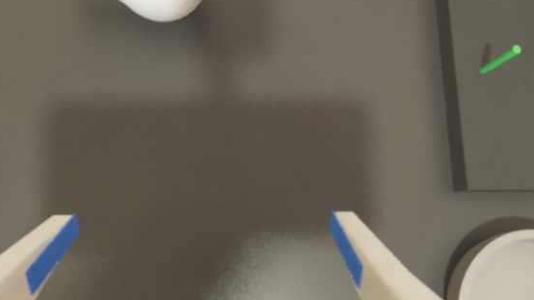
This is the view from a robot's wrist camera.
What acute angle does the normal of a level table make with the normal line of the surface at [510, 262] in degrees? 0
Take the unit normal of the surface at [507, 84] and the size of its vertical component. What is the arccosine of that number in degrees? 0
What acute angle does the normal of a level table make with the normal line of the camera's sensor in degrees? 14
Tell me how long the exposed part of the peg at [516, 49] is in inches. 1.0
